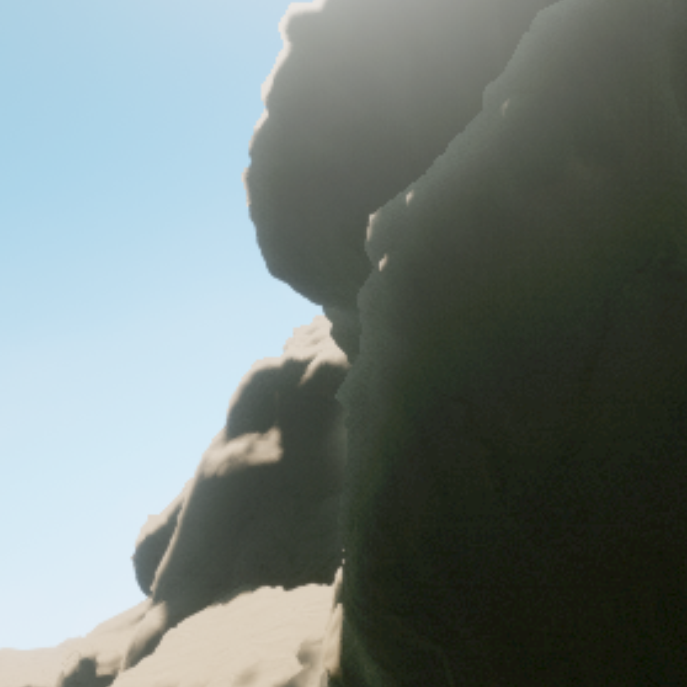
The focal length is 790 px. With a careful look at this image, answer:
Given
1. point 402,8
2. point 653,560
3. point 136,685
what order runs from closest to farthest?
1. point 653,560
2. point 402,8
3. point 136,685

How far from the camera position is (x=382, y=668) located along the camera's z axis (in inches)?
707

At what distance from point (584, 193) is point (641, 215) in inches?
52.2

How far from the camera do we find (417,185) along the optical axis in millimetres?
16486

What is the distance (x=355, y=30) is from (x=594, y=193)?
27.8 m

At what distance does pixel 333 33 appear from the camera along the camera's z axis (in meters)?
40.0

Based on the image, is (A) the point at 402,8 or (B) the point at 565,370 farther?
(A) the point at 402,8

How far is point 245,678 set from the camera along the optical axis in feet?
254

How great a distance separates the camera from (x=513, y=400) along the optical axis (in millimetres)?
15633

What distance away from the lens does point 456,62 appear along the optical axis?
34.5m

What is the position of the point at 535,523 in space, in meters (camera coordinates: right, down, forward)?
(3.74, 3.28, 15.78)

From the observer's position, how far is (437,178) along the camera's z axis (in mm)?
16310

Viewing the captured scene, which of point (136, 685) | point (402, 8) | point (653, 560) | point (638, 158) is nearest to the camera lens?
point (638, 158)

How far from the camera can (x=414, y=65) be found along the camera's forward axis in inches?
1450

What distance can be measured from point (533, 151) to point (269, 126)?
33.0 metres

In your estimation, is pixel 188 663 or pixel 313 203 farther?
pixel 188 663

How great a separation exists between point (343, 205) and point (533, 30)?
24416mm

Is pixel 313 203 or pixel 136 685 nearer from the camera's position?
pixel 313 203

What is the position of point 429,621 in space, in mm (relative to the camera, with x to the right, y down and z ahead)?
(1737, 5179, 16407)

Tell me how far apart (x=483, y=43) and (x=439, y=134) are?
18.6 feet

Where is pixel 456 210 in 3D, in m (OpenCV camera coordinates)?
(2.32, -2.77, 15.60)

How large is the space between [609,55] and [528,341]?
603 cm

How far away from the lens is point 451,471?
1644cm
